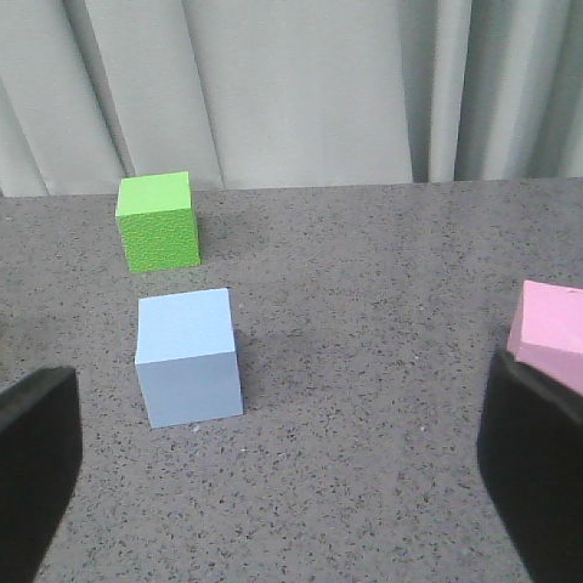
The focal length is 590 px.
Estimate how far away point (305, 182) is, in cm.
62.1
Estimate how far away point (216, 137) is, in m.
0.601
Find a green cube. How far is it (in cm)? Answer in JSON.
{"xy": [157, 218], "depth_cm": 48.6}
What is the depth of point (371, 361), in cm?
42.3
